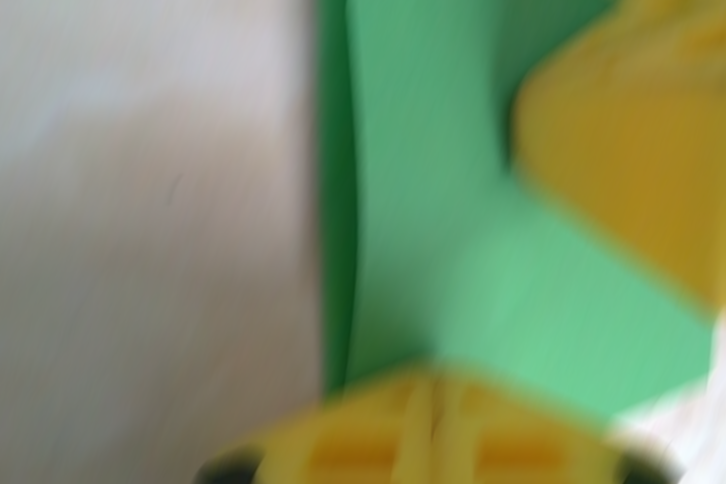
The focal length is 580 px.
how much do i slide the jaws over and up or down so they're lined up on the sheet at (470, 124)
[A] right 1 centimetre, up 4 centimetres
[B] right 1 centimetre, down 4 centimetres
A

